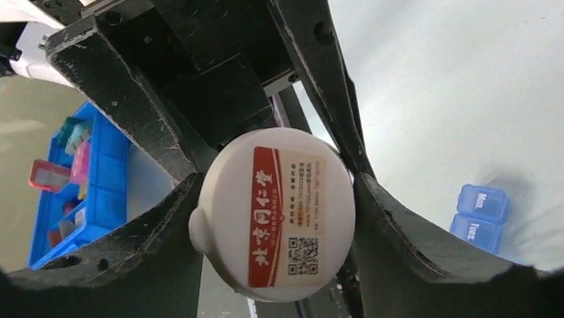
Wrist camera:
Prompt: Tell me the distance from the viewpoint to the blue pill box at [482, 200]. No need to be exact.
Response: Roughly 38cm.

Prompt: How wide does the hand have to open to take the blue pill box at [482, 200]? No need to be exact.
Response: Roughly 3cm.

